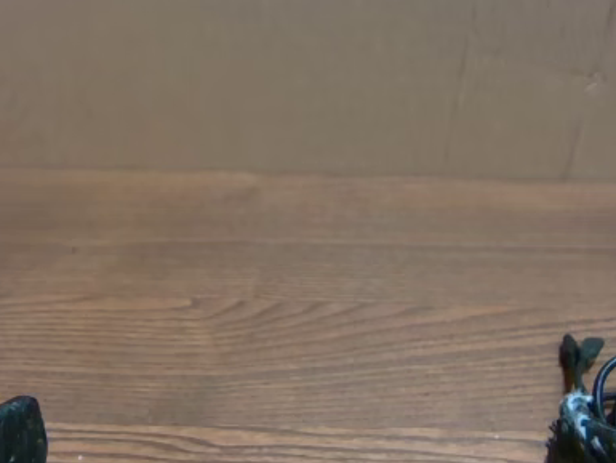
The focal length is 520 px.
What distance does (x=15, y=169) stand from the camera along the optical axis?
618 millimetres

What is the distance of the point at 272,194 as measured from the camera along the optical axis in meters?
0.569

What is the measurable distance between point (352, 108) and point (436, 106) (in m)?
0.094

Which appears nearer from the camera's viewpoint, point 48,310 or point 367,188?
point 48,310

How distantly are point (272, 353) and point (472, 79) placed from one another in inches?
15.49

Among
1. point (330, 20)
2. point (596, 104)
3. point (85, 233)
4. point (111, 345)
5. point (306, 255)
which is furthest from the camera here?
point (596, 104)

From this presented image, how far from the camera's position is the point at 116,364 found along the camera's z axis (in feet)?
1.110

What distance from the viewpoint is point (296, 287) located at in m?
0.418

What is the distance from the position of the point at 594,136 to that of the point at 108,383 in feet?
1.888

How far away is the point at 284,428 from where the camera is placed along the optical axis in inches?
11.66

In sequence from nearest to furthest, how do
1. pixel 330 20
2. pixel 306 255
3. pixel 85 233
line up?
pixel 306 255
pixel 85 233
pixel 330 20

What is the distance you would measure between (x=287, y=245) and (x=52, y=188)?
0.950 feet

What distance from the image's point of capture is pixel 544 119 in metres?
0.596

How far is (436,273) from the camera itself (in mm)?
441

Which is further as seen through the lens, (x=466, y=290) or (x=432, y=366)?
(x=466, y=290)

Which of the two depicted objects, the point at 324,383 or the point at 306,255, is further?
the point at 306,255

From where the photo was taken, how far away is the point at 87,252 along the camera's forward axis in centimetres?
45.8

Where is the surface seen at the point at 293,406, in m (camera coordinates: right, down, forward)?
(-0.009, 0.105, 0.311)

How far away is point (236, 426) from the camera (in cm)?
29.6

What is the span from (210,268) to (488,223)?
0.917 feet

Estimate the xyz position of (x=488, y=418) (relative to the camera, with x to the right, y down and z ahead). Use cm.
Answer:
(10.7, 11.1, 30.6)

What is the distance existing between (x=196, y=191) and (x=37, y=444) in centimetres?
49.4

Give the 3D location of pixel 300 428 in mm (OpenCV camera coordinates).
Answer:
(-5, 113, 296)
